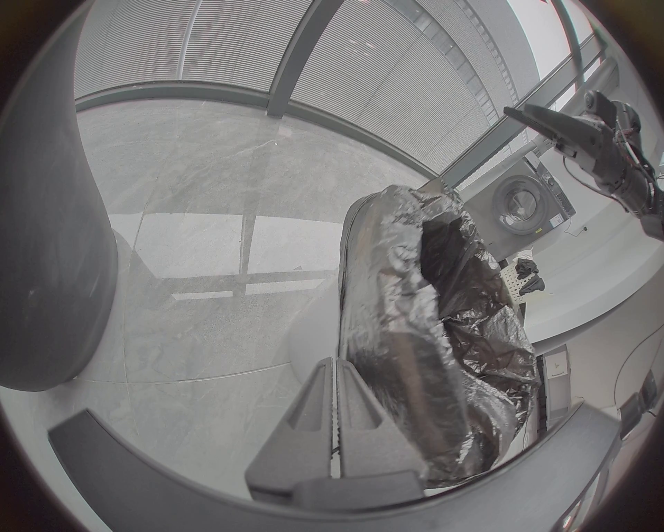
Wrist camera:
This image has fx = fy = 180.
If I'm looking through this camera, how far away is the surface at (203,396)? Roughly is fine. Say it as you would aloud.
Seventeen centimetres.
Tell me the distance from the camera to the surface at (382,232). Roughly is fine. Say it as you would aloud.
Eight centimetres.
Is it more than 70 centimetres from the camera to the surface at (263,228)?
No.
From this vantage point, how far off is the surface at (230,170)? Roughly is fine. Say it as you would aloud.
Thirty-six centimetres.
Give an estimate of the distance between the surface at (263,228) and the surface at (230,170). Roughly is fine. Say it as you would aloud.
Nineteen centimetres.
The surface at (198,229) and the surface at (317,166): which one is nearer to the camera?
The surface at (198,229).
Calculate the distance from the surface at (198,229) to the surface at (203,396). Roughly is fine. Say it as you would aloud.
Twenty-seven centimetres.
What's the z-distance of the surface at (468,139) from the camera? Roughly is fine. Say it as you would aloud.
One hundred one centimetres.
